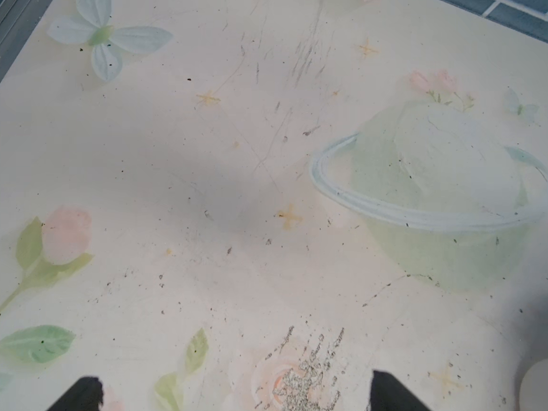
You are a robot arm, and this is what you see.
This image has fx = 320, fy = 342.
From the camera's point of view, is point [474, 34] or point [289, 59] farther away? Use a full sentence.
Of the two, point [289, 59] and point [474, 34], the farther is point [474, 34].
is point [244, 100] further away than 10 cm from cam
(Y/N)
Y
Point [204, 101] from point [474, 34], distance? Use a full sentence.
The real-world distance between point [204, 101] and point [474, 34] is approximately 36.0 cm.
